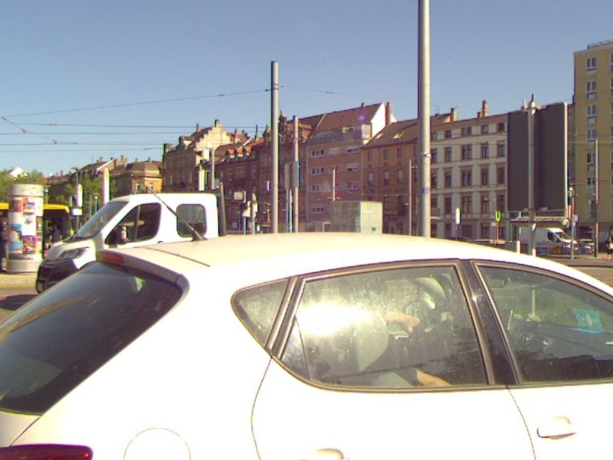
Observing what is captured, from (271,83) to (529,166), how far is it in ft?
49.7

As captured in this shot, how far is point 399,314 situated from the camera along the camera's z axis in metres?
3.64

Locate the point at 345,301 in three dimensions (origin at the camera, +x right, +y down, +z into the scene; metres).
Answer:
(0.17, 0.29, 3.09)

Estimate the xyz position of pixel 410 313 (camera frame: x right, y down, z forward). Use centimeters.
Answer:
(53, 41, 369)

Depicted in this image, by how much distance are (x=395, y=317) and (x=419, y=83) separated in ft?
23.9

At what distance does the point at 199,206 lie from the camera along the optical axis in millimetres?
14468

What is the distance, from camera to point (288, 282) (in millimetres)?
2111

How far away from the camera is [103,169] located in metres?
25.3

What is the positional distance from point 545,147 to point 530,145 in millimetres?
309

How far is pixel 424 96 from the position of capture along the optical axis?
34.1 feet

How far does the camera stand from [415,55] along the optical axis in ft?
34.0

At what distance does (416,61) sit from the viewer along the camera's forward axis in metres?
10.4

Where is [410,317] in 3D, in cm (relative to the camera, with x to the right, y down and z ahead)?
(50, 40, 345)

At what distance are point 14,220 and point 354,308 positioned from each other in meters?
22.7

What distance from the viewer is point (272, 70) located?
25.4 metres

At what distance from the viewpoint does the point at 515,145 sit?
1182 centimetres
